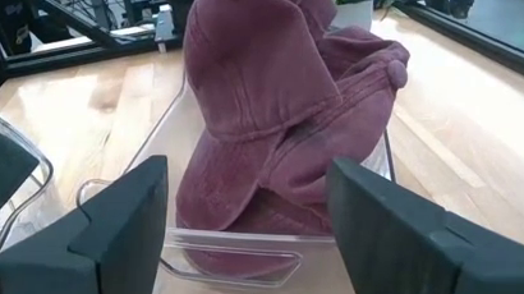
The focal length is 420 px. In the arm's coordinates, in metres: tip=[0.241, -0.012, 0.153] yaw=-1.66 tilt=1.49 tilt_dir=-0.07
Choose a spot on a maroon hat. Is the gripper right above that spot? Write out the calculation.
Maroon hat: at (280, 74)
Where the gripper would land: below the picture
Gap right in the picture ≈ 0.023 m
Gap up in the picture ≈ 0.113 m
Picture right, in the arm's axes = (cos(yaw), sin(yaw)) = (cos(-1.66), sin(-1.66)) = (-0.089, -0.996)
Picture up, in the arm's axes = (-sin(yaw), cos(yaw)) = (0.996, -0.089)
Move = gap right × picture right + gap up × picture up = 0.023 × (-0.089, -0.996) + 0.113 × (0.996, -0.089) = (0.111, -0.033) m
Goal = tip + move = (0.241, -0.012) + (0.111, -0.033) = (0.352, -0.045) m
Length of the move = √(0.111² + (-0.033)²) = 0.116 m
Lined up (within 0.02 m)? 0.116 ≥ 0.02, so no
